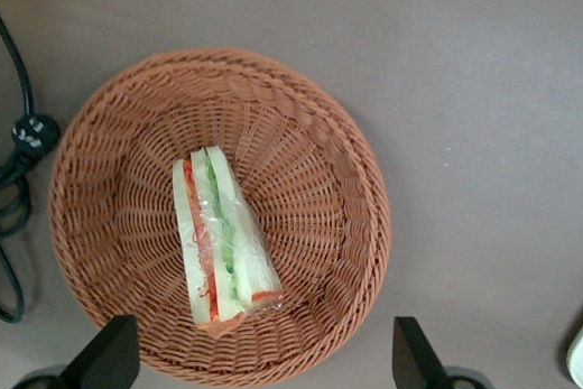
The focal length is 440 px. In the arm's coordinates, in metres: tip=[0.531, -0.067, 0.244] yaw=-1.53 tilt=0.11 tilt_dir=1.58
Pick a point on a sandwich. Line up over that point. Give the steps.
Sandwich: at (221, 241)
Going straight down, the gripper lands at: (315, 202)
Offset right in the image: about -0.063 m
Offset up in the image: about -0.014 m
Image right, in the arm's axes = (cos(yaw), sin(yaw)) = (cos(-1.53), sin(-1.53)) = (0.041, -0.999)
Image up, in the arm's axes = (-sin(yaw), cos(yaw)) = (0.999, 0.041)
Move = offset right * image right + offset up * image up = -0.063 * (0.041, -0.999) + (-0.014) * (0.999, 0.041) = (-0.017, 0.062) m
Goal = tip + move = (0.531, -0.067) + (-0.017, 0.062) = (0.514, -0.005) m
Length of the move = sqrt((-0.017)^2 + 0.062^2) = 0.064 m
Lined up already (within 0.02 m)? 0.064 >= 0.02, so no
